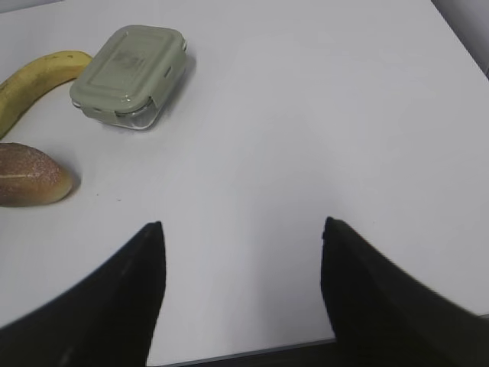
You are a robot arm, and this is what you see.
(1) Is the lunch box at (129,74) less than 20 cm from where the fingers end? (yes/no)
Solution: No.
